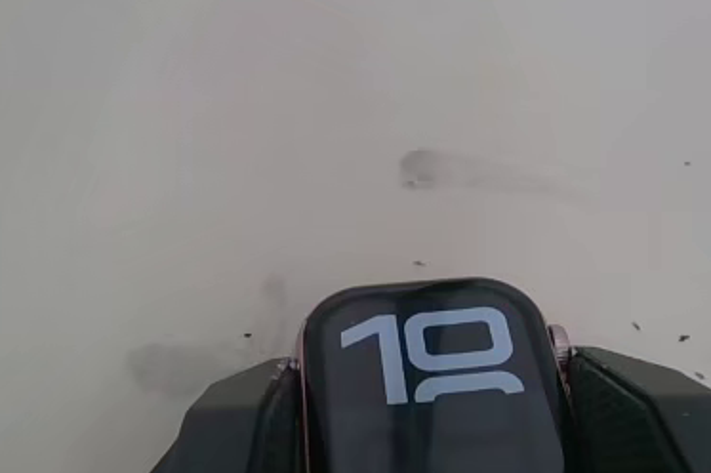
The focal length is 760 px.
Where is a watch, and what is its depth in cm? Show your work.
Pixel: (443, 460)
Edge pixels: (303, 434), (570, 411)
Size in the image = sqrt((570 - 303)**2 + (434 - 411)**2) = 268 px
Real size ~ 3.3 cm
Distance from the camera = focal length * real size / size in the image = 760 * 3.3 / 268 = 9.4 cm
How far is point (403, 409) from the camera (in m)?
0.094
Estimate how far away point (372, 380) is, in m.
0.096
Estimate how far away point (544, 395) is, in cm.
9.4
